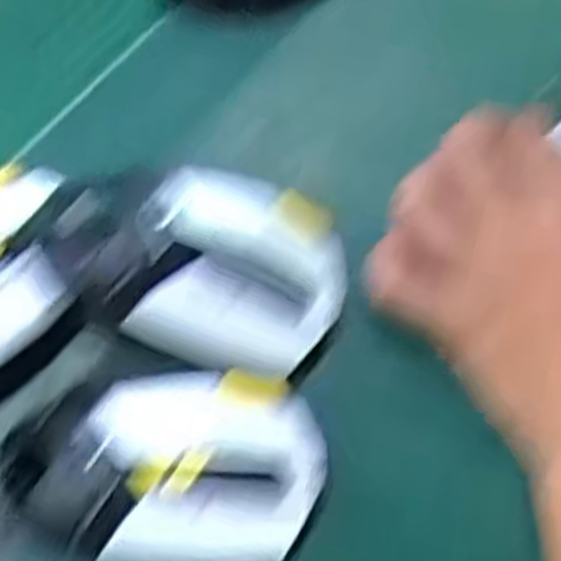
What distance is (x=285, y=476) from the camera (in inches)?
14.55

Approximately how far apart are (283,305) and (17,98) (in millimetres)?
210

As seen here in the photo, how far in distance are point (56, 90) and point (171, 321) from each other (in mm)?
191

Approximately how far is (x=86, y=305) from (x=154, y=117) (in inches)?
4.51

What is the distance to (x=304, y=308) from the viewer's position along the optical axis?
389 millimetres

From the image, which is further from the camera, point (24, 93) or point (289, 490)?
point (24, 93)

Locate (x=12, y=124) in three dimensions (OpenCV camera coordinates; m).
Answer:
(-0.140, -0.082, 0.514)

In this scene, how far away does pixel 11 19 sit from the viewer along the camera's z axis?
50.0cm

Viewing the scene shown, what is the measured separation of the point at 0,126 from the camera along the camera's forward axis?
1.689 ft

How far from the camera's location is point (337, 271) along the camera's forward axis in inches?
15.52

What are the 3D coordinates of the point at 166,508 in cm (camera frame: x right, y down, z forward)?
(-4.0, 8.0, 35.2)

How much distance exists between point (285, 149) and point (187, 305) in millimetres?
126

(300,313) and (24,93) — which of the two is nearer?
(300,313)

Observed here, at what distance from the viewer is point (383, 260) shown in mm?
391

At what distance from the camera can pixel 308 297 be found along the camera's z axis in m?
0.390

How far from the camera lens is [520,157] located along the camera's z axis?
391 mm

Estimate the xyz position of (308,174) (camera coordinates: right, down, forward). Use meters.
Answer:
(0.013, -0.051, 0.474)

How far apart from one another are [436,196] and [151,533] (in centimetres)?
16.4

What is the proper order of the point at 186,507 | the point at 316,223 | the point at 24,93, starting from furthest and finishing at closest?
1. the point at 24,93
2. the point at 316,223
3. the point at 186,507

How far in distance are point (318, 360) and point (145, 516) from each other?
0.097m

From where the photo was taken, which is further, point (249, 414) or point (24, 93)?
point (24, 93)

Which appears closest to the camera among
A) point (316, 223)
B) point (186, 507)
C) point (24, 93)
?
point (186, 507)

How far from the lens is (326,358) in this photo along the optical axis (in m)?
0.403
